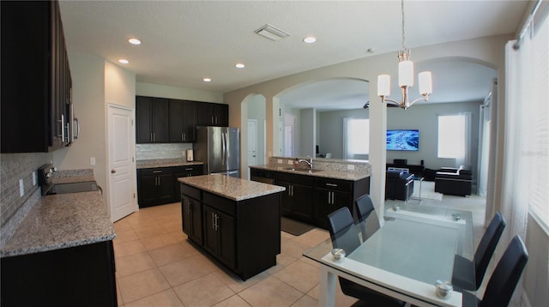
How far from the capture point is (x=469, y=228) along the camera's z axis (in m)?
2.23

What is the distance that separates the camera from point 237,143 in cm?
622

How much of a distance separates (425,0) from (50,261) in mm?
3392

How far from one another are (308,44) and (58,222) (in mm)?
3173

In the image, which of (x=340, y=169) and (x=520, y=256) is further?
(x=340, y=169)

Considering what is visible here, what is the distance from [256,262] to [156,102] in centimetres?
443

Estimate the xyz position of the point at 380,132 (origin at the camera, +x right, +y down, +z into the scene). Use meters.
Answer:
(1.59, -0.32, 3.79)

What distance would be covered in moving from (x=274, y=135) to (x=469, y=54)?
3.42 meters

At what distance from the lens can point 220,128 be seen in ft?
19.3

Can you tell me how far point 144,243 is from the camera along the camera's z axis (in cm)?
342

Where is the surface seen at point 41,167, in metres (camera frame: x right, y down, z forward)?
(-2.52, 0.15, 2.73)

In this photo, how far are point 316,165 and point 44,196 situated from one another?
3.79m

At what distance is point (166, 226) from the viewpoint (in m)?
4.08

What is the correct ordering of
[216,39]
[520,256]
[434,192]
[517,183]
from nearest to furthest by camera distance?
[520,256] < [517,183] < [216,39] < [434,192]

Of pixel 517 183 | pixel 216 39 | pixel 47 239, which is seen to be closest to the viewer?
pixel 47 239

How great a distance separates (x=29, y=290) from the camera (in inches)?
53.4

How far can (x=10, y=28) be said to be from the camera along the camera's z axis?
112 cm

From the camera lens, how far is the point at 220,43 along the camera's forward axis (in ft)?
10.9

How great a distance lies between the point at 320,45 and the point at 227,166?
362cm

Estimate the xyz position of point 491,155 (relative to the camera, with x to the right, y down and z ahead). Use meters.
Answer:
(3.00, 0.03, 3.49)

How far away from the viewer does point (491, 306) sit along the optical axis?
113 centimetres

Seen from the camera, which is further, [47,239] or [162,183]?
[162,183]

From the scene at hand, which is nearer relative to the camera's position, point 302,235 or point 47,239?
point 47,239
